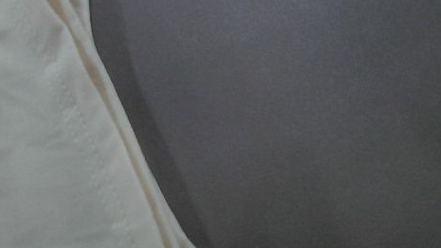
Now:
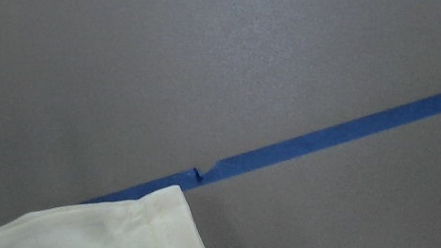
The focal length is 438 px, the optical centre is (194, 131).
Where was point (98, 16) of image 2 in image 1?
out of view
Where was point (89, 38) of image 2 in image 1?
out of view
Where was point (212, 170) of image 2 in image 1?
out of view
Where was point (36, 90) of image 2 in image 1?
out of view
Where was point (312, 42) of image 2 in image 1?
out of view
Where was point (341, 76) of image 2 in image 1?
out of view
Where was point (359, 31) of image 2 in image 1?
out of view
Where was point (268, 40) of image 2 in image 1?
out of view
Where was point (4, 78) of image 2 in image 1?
out of view
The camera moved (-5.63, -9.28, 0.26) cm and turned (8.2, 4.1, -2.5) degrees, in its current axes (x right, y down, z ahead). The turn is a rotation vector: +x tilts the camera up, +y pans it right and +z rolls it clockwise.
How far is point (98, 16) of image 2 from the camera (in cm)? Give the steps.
In image 1: out of view, so can't triangulate
Depth by eye ≈ 26.1 cm
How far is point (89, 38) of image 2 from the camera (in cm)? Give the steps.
In image 1: out of view, so can't triangulate
Depth by eye ≈ 25.6 cm
